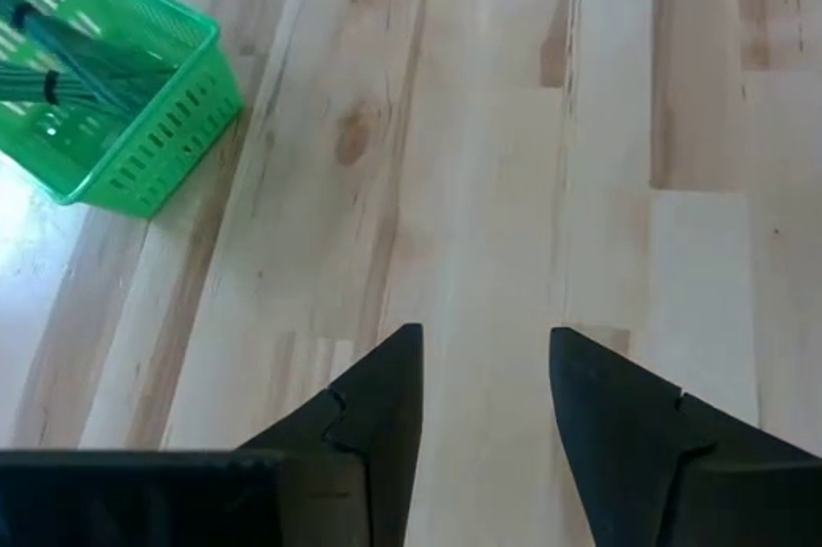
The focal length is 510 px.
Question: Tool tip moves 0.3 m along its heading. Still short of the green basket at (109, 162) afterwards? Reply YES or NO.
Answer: NO.

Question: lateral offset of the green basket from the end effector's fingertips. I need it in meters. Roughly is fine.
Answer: left 0.16

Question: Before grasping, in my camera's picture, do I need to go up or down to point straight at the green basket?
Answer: up

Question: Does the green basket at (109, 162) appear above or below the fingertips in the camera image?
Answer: Above.

